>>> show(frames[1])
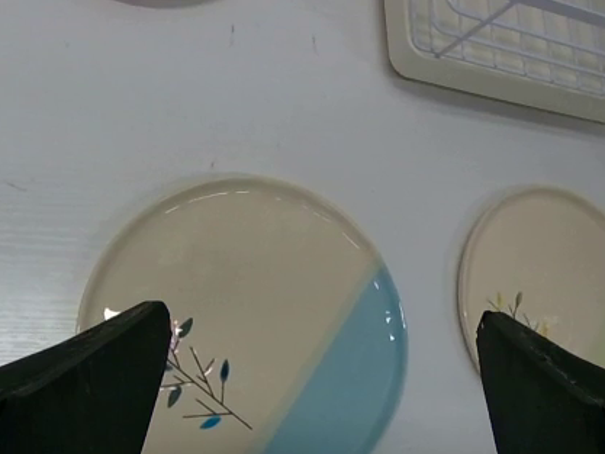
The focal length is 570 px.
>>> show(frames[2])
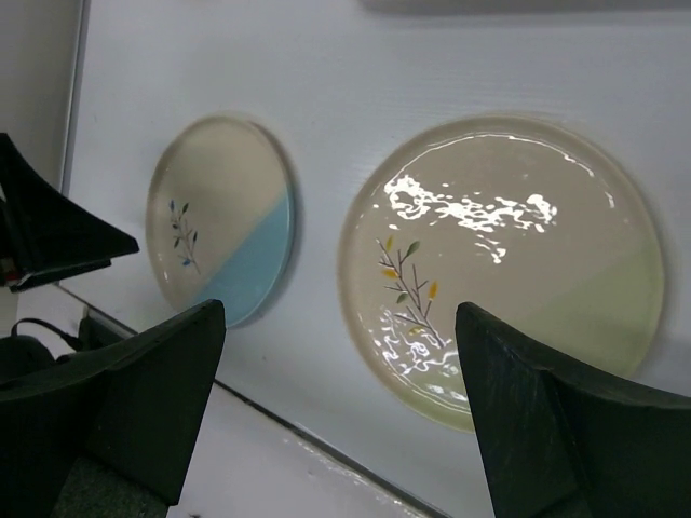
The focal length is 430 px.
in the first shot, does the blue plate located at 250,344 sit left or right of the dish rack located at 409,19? left
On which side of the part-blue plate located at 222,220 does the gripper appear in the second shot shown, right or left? right
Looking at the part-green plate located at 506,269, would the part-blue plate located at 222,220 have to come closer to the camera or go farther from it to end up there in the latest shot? closer
